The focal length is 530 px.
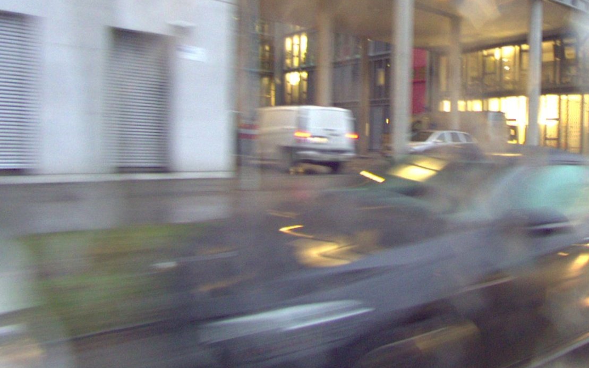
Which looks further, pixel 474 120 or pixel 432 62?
pixel 432 62

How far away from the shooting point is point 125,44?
12.1m

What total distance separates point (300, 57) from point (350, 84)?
27.5 ft

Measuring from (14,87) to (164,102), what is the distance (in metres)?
3.01

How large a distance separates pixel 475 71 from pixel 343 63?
559 inches

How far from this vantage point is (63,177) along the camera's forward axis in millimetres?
11118

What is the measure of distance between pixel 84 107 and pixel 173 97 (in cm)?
190

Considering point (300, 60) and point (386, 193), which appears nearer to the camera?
point (386, 193)

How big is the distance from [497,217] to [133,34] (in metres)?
9.76

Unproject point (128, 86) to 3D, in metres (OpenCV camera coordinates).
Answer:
(-3.63, -2.11, 12.26)

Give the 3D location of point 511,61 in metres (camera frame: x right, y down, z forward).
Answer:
(15.95, -8.65, 36.69)

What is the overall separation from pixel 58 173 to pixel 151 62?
3110 mm

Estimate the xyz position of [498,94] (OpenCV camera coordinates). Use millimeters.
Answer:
(12658, -5269, 31013)

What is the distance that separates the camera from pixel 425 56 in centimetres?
3617

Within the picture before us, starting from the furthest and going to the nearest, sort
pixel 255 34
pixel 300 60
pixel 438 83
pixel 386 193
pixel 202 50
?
1. pixel 300 60
2. pixel 438 83
3. pixel 202 50
4. pixel 255 34
5. pixel 386 193

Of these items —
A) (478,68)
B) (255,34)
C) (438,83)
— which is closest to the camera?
(255,34)

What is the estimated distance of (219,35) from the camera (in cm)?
1260

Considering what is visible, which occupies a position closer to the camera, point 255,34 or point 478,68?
point 255,34

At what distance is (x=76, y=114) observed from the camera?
11153mm

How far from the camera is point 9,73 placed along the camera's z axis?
35.2 ft

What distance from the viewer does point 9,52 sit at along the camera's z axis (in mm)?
10697

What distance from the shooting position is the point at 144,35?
12271 millimetres

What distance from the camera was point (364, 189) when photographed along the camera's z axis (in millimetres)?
3703
